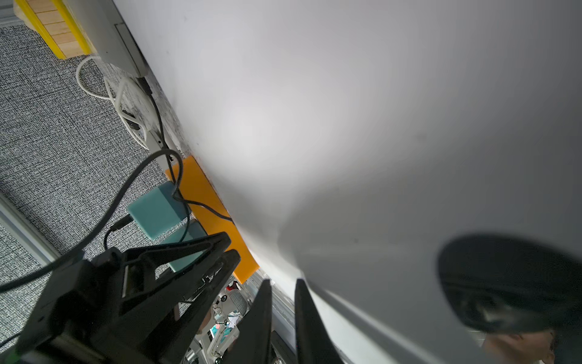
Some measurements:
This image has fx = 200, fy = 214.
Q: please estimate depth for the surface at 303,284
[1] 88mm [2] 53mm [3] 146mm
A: 1
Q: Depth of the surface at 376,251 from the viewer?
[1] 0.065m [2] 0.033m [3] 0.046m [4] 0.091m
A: 3
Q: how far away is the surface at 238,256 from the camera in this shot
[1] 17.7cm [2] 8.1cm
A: 1
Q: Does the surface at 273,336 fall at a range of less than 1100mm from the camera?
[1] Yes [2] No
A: 1
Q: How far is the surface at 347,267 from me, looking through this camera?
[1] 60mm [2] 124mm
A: 1
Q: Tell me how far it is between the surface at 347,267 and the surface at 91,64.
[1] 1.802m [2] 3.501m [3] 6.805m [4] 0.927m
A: 4
